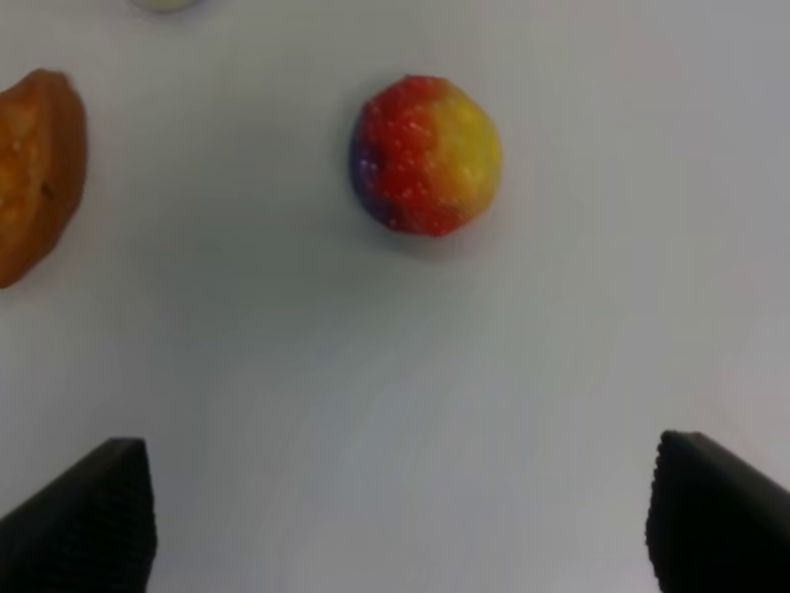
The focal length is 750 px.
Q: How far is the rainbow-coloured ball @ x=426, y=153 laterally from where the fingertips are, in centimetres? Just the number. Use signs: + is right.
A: 1.5
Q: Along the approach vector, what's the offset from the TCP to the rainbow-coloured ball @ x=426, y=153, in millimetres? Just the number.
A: 205
